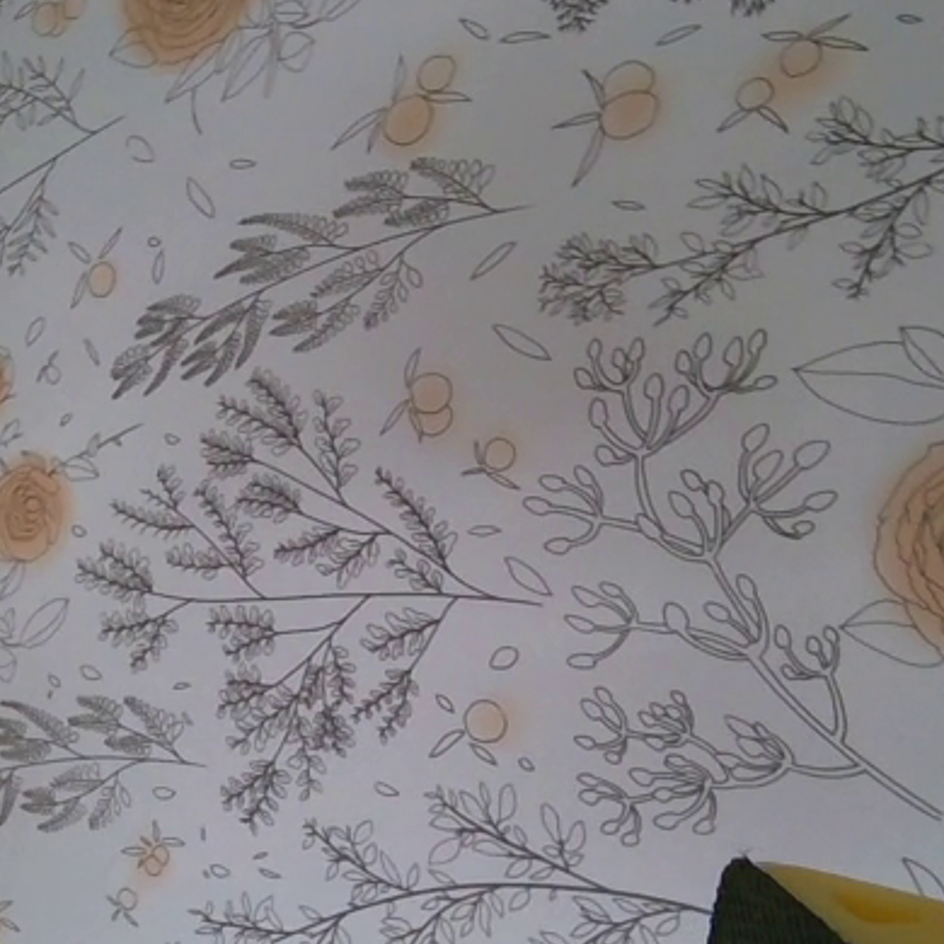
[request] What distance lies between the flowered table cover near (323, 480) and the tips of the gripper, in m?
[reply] about 0.131 m
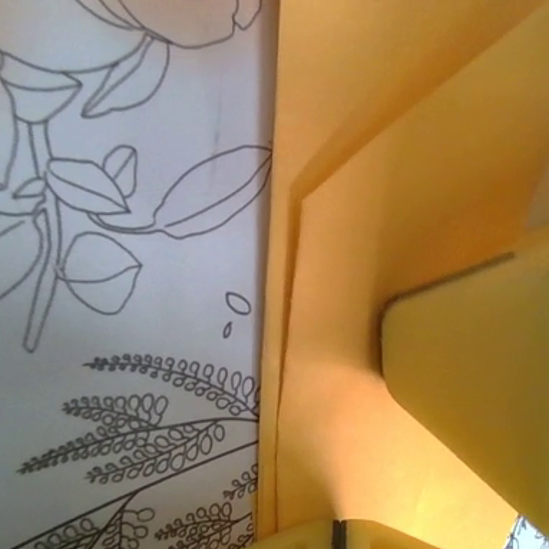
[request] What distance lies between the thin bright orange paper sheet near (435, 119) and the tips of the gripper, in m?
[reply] about 0.073 m
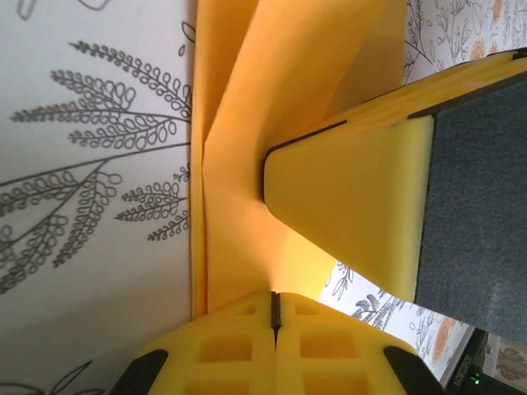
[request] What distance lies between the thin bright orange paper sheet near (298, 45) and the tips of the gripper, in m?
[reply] about 0.068 m
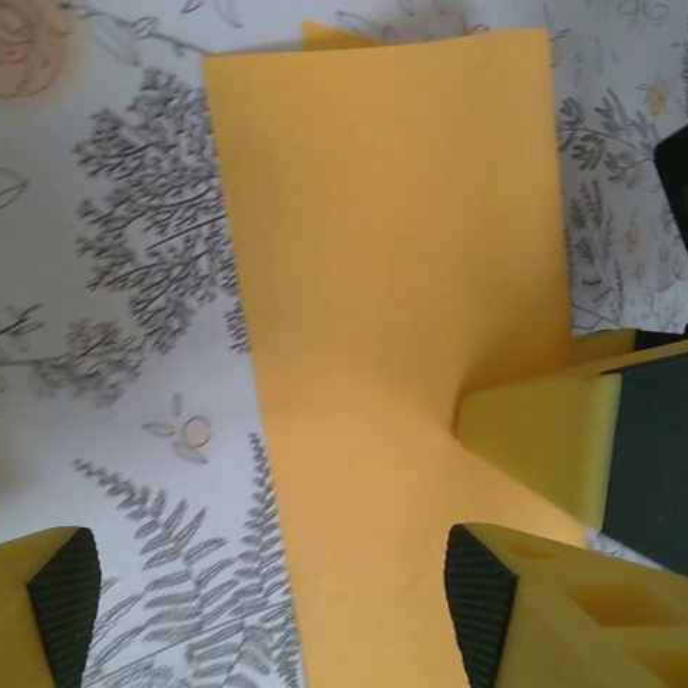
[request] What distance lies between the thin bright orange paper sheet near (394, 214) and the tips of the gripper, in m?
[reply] about 0.096 m
